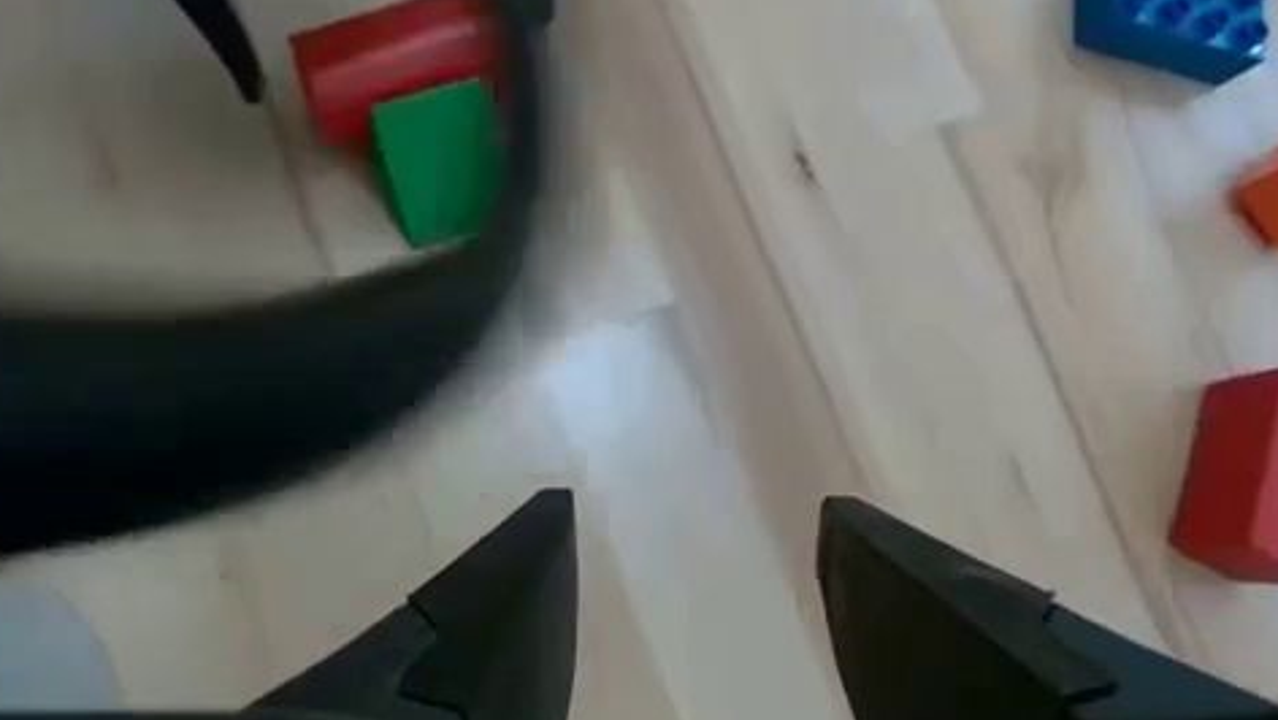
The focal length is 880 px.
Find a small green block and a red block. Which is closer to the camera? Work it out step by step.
Small green block: pixel (437, 133), depth ≈ 23.1 cm
Red block: pixel (1263, 493), depth ≈ 26.1 cm
Compare the depths: 23.1 < 26.1
Closer to the camera: small green block
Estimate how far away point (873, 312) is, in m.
0.28
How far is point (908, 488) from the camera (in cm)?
26.7
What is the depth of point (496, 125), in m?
0.24
